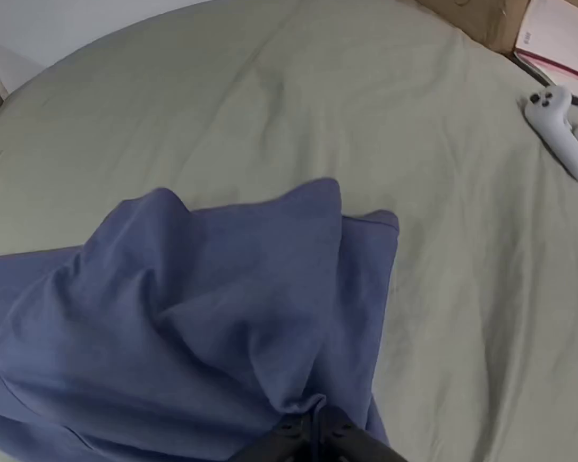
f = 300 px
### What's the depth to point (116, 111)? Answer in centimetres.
34.0 cm, roughly.

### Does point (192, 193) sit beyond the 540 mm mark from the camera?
no

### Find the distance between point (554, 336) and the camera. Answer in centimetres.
Estimated at 12.8 cm.

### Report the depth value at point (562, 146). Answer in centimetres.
It's roughly 22.5 cm from the lens.

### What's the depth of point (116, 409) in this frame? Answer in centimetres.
11.6 cm or so.

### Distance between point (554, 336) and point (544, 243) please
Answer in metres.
Roughly 0.073 m in a straight line.

